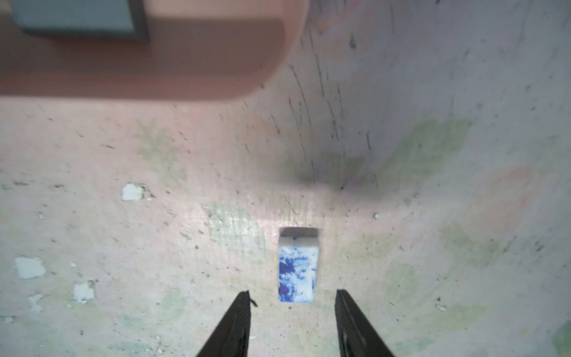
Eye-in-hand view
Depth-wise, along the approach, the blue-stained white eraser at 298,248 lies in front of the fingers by 3cm.
